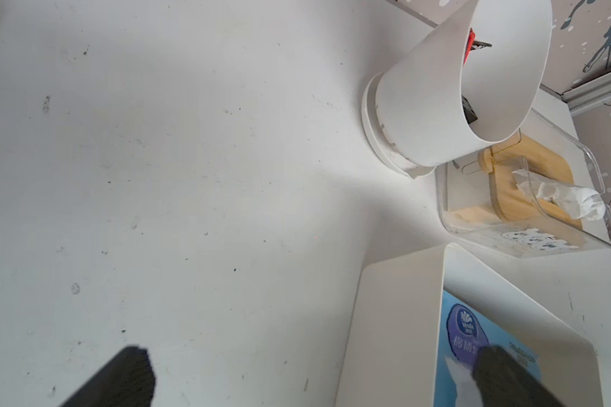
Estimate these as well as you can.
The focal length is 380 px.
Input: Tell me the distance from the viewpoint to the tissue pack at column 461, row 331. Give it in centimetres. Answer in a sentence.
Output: Along the camera's viewing axis, the tissue pack at column 461, row 331 is 29.0 cm out.
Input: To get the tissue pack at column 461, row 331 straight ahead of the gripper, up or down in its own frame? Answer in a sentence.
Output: In the gripper frame, pointing straight at the tissue pack at column 461, row 331 requires the gripper to move down.
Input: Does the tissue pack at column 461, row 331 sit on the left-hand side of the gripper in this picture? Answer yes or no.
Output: no
